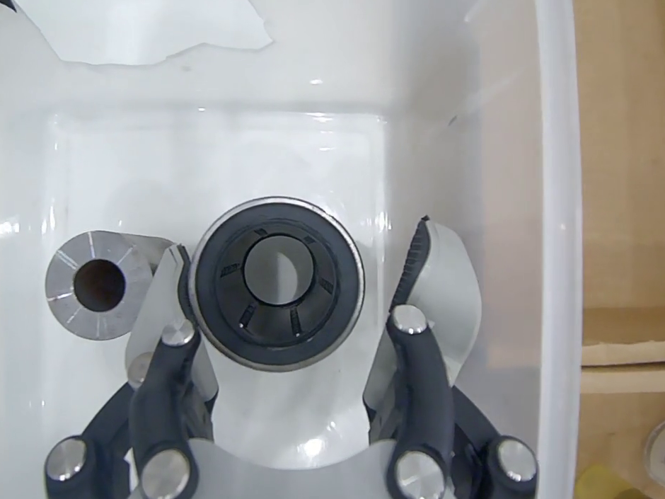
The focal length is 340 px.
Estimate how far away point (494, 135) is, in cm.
9.4
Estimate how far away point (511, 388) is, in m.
0.085
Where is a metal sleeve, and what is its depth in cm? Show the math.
Position in the image: (95, 287)
Edge pixels: (72, 333), (120, 234)
Apparent size = √((120 − 72)² + (333 − 234)²) = 110 px
Actual size ≈ 3.8 cm
Distance = focal length × actual size / apparent size = 340 × 3.8 / 110 = 11.7 cm
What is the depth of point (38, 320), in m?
0.159
